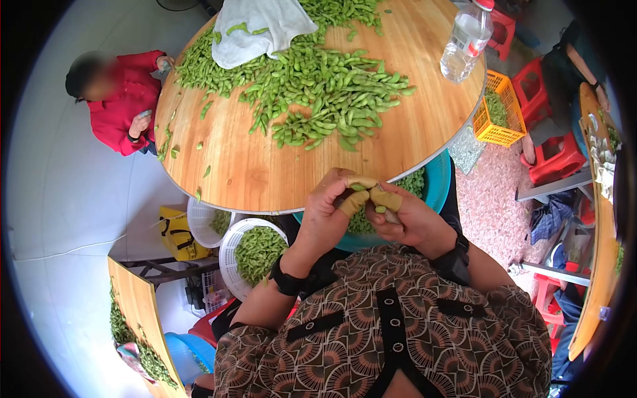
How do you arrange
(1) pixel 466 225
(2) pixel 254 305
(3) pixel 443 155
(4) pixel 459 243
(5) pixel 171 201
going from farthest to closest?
(5) pixel 171 201
(1) pixel 466 225
(3) pixel 443 155
(2) pixel 254 305
(4) pixel 459 243

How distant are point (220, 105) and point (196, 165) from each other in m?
0.17

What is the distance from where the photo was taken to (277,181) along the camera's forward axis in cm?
37.3

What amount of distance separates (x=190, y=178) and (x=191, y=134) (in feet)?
0.42

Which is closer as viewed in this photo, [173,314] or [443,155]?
[443,155]

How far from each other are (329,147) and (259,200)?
163mm

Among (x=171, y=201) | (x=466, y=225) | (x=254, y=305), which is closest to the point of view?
(x=254, y=305)

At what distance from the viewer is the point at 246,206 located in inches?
15.05

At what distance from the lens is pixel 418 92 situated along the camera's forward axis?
0.33m

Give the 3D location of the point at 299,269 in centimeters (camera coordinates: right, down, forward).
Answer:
(-2.4, 10.1, 26.5)

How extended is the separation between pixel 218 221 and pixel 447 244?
126.8cm

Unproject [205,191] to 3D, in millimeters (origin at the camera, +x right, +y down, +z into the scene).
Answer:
(-257, -9, 418)

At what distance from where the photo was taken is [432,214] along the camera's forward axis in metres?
0.25

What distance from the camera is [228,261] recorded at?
95.2 centimetres

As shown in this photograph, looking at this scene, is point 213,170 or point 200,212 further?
point 200,212

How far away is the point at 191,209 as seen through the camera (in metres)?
1.08

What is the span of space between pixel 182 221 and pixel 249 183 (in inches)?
38.76

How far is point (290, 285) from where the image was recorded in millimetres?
276

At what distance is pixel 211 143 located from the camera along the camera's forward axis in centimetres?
43.7

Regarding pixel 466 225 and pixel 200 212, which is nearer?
pixel 466 225

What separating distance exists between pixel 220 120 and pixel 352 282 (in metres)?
0.46

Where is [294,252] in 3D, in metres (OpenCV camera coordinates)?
(-0.030, 0.076, 0.263)

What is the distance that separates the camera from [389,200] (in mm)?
259
